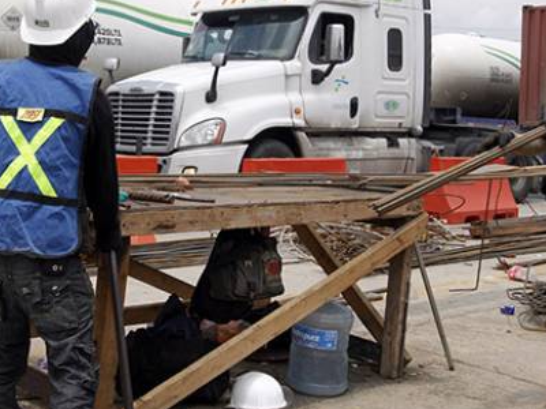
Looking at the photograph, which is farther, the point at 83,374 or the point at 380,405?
the point at 380,405

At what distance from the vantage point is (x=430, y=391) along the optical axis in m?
5.63

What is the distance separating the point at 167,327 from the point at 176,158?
7.07m

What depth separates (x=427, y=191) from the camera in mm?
5641

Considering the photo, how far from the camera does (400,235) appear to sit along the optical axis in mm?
5730

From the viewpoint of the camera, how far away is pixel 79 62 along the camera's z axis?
3831 millimetres

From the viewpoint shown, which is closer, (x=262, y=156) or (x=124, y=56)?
(x=262, y=156)

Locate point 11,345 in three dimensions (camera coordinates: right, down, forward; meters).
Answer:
(-1.04, 0.56, 3.81)

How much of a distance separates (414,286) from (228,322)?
11.6 feet

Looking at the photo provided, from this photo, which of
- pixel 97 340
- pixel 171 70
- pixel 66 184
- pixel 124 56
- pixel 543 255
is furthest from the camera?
pixel 124 56

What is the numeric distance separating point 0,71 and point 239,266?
2163 millimetres

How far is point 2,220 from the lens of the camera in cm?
363

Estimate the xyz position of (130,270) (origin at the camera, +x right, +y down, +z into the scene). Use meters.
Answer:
(-0.84, 0.39, 5.66)

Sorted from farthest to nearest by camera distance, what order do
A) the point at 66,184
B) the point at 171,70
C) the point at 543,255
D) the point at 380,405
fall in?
the point at 171,70, the point at 543,255, the point at 380,405, the point at 66,184

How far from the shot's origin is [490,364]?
6329 mm

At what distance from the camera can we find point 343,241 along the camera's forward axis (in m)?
9.75

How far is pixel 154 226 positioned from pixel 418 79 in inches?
427

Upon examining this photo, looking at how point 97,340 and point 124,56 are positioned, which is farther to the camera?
point 124,56

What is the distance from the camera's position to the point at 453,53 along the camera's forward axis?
1963 centimetres

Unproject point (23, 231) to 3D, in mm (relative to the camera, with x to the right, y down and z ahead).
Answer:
(-931, 99, 3591)

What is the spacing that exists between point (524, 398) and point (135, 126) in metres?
8.14

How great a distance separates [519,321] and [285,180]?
8.01ft

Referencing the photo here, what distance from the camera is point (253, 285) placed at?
213 inches
